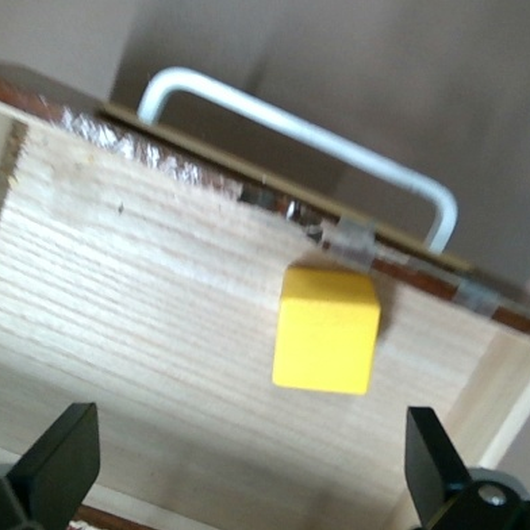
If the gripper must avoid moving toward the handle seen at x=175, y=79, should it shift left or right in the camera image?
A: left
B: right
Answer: B
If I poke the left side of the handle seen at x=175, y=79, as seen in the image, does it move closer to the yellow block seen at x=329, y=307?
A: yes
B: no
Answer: A
